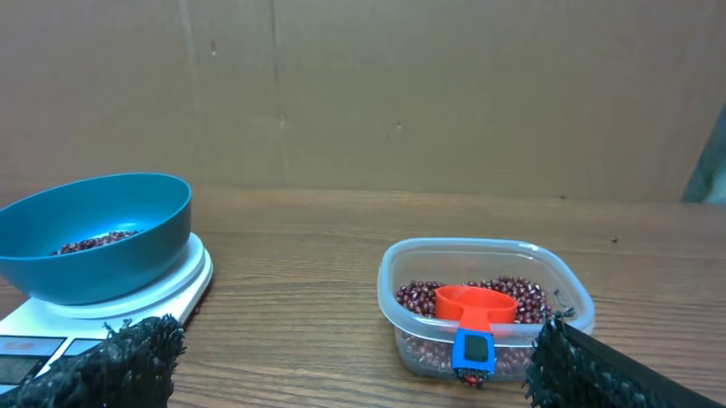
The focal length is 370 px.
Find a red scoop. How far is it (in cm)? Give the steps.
Pixel: (457, 296)
Opposite edges: (436, 302), (514, 315)
Apparent size = √((514 − 436)² + (315 − 302)²) = 79 px
Actual size ≈ 5.9 cm
Distance = focal length × actual size / apparent size = 370 × 5.9 / 79 = 27.6 cm
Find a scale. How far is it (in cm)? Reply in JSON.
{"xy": [51, 332], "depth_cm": 30.9}
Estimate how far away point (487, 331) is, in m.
0.241
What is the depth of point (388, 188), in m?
0.634
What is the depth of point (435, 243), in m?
0.345
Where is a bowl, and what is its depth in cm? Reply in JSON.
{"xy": [134, 202], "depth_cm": 41.9}
